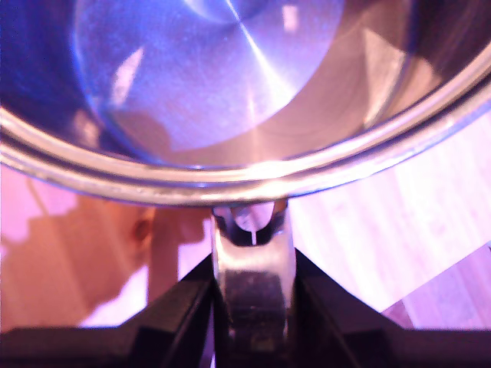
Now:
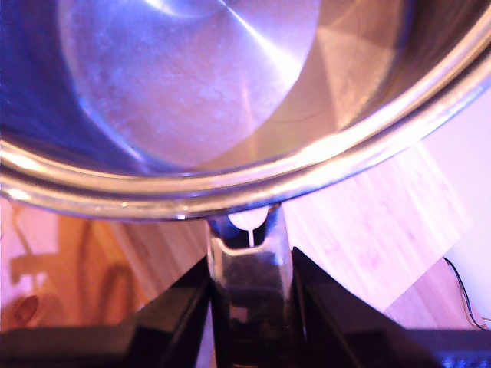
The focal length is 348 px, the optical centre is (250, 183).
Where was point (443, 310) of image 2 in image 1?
[480, 291]
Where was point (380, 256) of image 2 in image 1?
[445, 226]
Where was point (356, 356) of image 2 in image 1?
on the gripper
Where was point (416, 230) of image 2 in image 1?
[479, 210]
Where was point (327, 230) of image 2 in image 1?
[403, 197]
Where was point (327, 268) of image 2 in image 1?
[399, 229]
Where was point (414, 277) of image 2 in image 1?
[471, 249]
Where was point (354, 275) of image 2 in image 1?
[420, 238]
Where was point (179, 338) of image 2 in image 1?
on the gripper
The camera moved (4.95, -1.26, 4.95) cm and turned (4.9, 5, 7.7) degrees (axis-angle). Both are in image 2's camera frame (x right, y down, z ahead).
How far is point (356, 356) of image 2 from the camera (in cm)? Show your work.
Match in image 1: it moves with the camera, so can't triangulate
Estimated depth ≈ 6.9 cm
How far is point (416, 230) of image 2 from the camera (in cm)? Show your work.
Match in image 1: (479, 210)
Lens distortion: small
With the camera's turn undone = (479, 210) rotated by (-4.9, -5, -7.7) degrees = (442, 210)
Disparity in x = 442 − 416 = 26 px
Pixels from centre = 442 − 250 = 192 px
Depth = (focal length × move right − pixels from centre × move ahead) ÷ disparity = (348 × 4.95 − 192 × 4.95) ÷ 26 = (1722.6 − 950.4) ÷ 26 = 772.2 ÷ 26 = 29.7 cm
